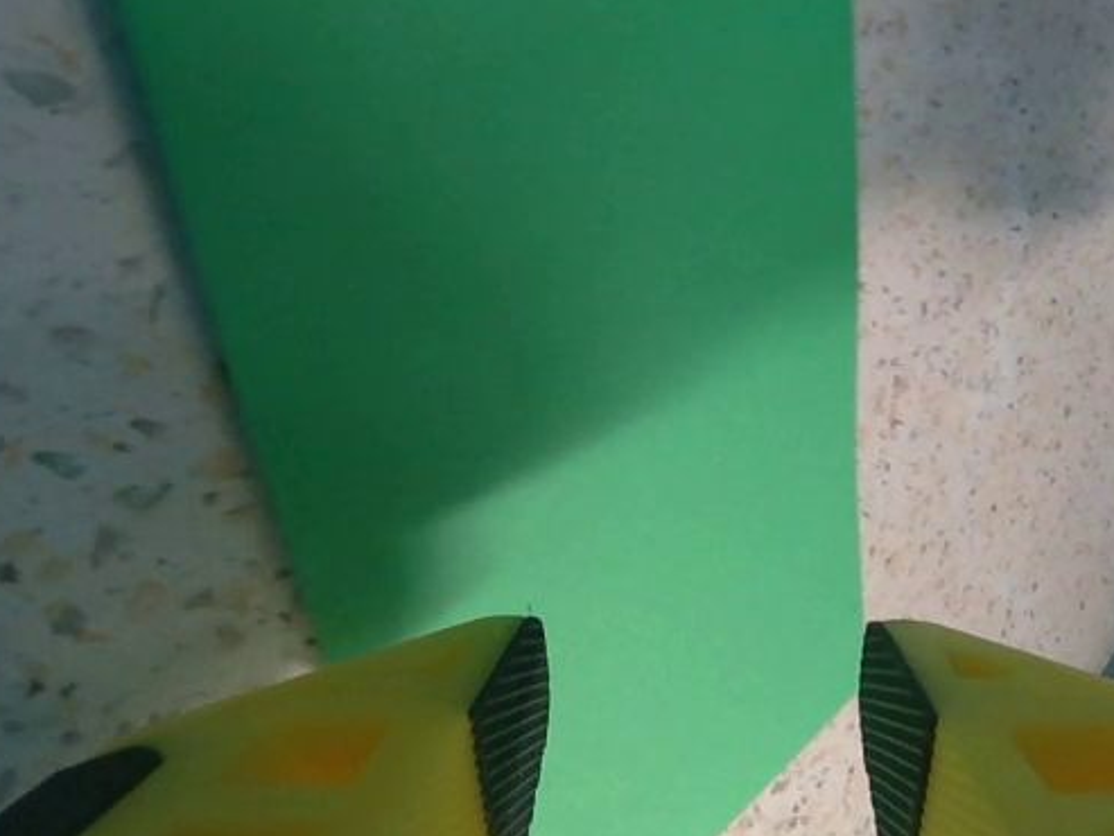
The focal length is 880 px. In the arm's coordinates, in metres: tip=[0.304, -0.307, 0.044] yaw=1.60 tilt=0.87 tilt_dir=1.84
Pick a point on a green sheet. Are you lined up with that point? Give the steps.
Green sheet: pixel (493, 66)
Where the gripper would land if lowered straight down: (521, 557)
Gap right in the image ≈ 0.001 m
Gap up in the image ≈ 0.060 m
Image right, in the arm's axes = (cos(yaw), sin(yaw)) = (cos(1.60), sin(1.60)) = (-0.029, 1.000)
Image up, in the arm's axes = (-sin(yaw), cos(yaw)) = (-1.000, -0.029)
Move = gap right * image right + gap up * image up = 0.001 * (-0.029, 1.000) + 0.060 * (-1.000, -0.029) = (-0.060, -0.001) m
Target = tip + move = (0.304, -0.307) + (-0.060, -0.001) = (0.244, -0.308) m
Distance to move = sqrt((-0.060)^2 + (-0.001)^2) = 0.060 m
Lined up (within 0.02 m)? 0.060 >= 0.02, so no
